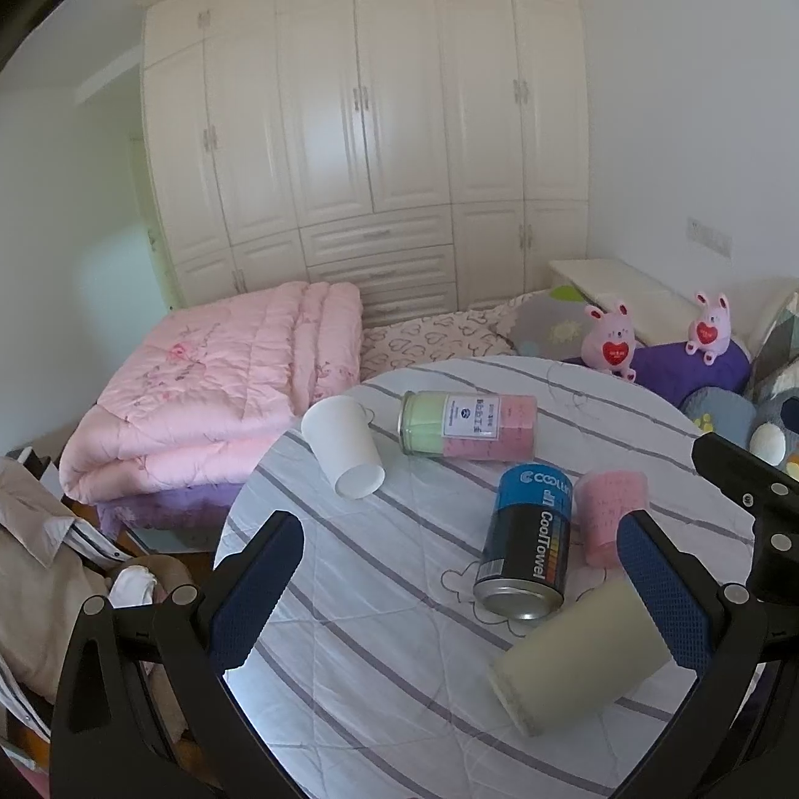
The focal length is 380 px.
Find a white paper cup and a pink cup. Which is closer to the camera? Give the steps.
White paper cup: at (334, 425), depth ≈ 35.2 cm
Pink cup: at (604, 495), depth ≈ 27.8 cm
Depths: 27.8 < 35.2
Closer: pink cup
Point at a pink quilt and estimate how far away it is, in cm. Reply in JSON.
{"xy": [221, 375], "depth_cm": 88.6}
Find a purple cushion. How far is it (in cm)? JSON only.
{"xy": [672, 373], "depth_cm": 75.0}
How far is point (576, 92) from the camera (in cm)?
142.9
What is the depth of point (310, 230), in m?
1.680
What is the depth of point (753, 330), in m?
0.785
